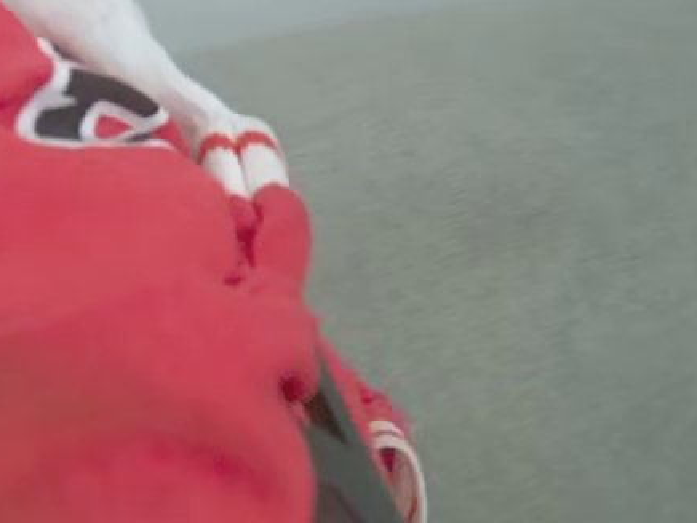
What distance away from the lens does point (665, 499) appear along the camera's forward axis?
0.887ft

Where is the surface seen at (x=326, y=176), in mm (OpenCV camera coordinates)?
(-9, -34, 312)

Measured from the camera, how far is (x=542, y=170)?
0.350 meters

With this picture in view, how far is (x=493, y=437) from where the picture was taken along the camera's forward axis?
26.4 centimetres

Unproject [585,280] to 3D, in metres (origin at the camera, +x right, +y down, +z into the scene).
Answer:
(0.089, 0.007, 0.317)

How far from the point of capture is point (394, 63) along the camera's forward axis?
1.219ft

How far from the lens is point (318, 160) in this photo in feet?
1.040

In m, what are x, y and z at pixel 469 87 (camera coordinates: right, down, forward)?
(0.056, -0.082, 0.375)

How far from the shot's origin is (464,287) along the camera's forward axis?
298 mm

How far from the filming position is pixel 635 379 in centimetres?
29.5

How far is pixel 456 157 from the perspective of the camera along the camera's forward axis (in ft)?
1.119

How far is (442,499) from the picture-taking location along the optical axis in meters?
0.247

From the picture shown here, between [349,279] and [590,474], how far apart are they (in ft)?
0.325

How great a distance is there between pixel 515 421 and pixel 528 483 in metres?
0.021
